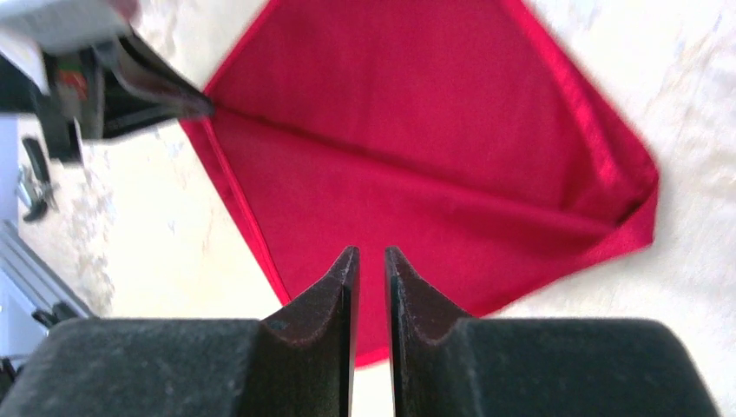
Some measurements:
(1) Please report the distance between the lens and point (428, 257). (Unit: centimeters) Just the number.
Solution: 22.1
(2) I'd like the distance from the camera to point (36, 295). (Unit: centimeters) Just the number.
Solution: 52.6
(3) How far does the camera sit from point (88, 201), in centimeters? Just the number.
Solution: 42.2
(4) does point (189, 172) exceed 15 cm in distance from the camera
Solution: Yep
